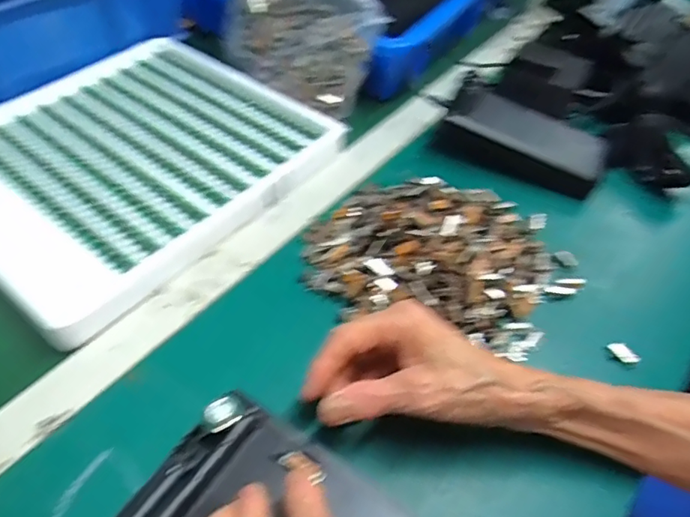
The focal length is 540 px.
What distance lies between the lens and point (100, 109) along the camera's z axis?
0.551m

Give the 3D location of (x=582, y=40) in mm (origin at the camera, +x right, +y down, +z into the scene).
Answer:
(262, -243, 622)

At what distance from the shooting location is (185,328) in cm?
37.9

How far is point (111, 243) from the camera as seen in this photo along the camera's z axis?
42.2 centimetres

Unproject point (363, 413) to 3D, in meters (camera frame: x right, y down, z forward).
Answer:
(0.010, 0.087, 0.307)

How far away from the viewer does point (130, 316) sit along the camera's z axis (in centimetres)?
39.7

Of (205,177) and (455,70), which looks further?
(455,70)

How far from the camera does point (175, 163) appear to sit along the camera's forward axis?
495 mm

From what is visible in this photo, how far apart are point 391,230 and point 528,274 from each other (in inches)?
4.46

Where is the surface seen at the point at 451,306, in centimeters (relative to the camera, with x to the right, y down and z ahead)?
(7.6, 3.4, 39.4)

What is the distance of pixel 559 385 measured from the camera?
0.316 m

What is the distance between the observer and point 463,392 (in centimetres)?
30.2

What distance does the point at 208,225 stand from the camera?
0.446 m

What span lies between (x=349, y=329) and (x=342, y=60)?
325 mm

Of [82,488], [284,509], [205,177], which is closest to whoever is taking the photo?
[284,509]

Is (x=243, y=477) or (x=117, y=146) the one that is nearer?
(x=243, y=477)

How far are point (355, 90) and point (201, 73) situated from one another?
0.177 meters

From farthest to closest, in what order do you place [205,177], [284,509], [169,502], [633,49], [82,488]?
[633,49] > [205,177] > [82,488] > [169,502] > [284,509]

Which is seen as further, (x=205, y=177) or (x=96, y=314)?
(x=205, y=177)

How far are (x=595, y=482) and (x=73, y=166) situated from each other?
1.585 ft

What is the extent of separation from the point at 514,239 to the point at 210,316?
246 mm

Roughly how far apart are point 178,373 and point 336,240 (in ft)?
0.538

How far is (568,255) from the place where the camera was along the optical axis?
1.490 feet
